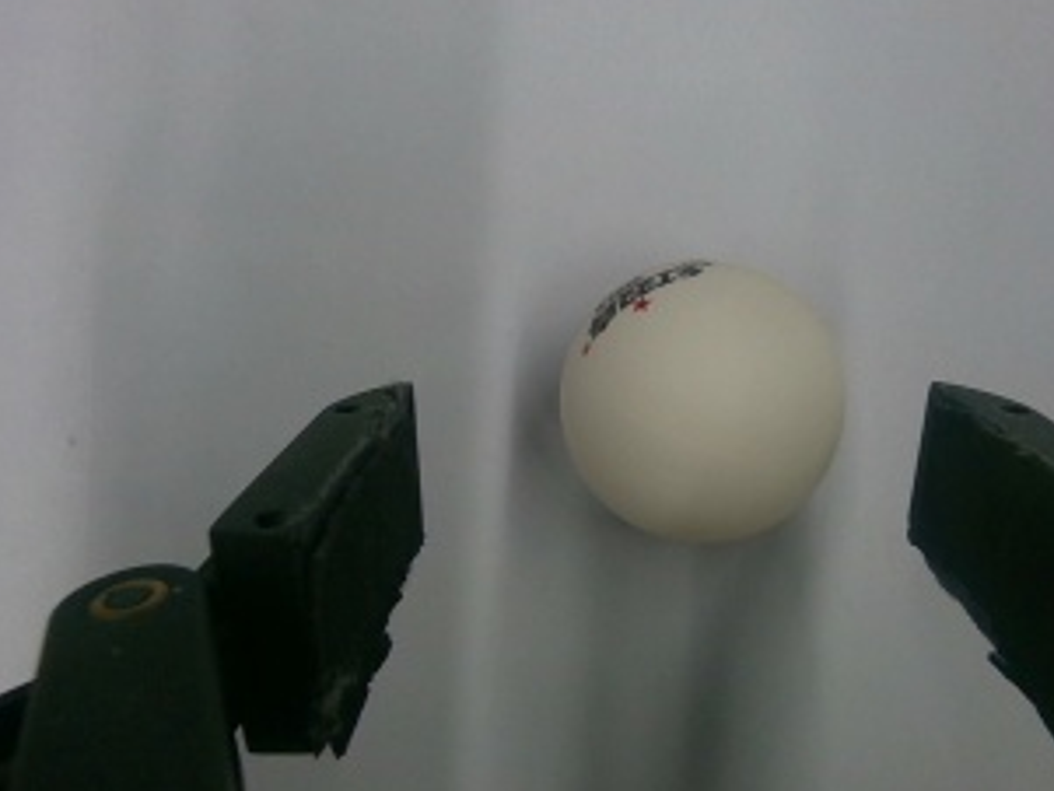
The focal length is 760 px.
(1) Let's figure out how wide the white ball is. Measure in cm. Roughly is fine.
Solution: 4 cm
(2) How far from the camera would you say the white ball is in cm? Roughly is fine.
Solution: 9 cm
